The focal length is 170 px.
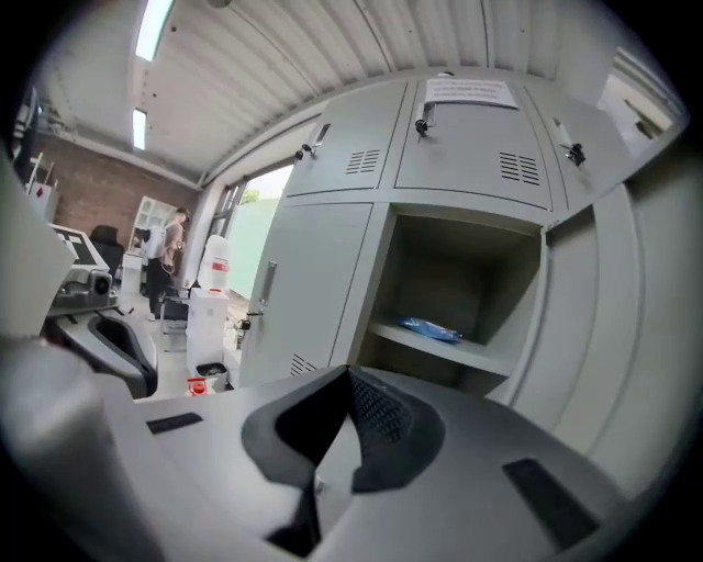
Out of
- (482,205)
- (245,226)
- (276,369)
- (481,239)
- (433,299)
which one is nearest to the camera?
(482,205)

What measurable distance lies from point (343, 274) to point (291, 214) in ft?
0.724

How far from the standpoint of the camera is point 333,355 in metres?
0.272

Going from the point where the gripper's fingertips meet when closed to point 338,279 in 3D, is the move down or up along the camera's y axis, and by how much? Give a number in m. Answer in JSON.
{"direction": "up", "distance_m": 0.059}

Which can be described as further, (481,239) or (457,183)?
(481,239)

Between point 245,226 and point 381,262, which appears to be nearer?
point 381,262

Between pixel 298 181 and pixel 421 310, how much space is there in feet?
1.888

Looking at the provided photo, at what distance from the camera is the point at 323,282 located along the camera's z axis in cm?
30.1

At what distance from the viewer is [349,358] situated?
26.3cm

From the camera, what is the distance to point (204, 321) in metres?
1.079

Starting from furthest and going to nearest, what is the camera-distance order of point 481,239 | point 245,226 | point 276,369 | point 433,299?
point 245,226
point 433,299
point 276,369
point 481,239

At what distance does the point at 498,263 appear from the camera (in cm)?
38.1

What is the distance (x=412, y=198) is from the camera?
0.803ft

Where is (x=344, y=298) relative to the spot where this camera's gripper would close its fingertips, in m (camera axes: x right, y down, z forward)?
(-0.005, -0.027, 0.170)

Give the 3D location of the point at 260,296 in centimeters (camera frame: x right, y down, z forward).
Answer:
(-22.7, 3.5, 38.5)

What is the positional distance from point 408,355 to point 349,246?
491mm

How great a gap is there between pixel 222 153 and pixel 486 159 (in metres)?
3.708

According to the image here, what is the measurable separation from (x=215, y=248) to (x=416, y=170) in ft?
4.907

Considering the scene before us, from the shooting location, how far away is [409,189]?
0.249 m

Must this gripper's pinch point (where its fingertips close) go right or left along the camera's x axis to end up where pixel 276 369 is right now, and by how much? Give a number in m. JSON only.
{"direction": "left", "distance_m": 0.164}

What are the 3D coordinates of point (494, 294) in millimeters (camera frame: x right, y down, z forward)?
(391, 33, 371)

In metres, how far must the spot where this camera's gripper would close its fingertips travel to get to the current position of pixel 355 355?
0.179

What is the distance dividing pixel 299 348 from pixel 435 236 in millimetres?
373

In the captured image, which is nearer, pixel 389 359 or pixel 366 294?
pixel 366 294

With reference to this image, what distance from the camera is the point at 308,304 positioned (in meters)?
0.312

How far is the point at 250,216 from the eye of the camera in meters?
2.002

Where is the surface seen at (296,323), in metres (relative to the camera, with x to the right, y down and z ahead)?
(-0.112, 0.082, 0.320)
